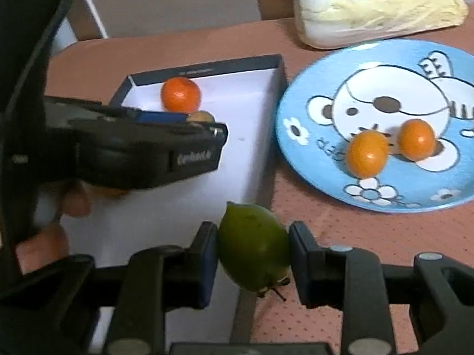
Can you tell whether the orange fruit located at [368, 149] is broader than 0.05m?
no
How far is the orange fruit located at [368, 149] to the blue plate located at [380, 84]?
around 0.111m
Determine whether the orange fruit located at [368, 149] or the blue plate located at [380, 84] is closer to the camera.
the orange fruit
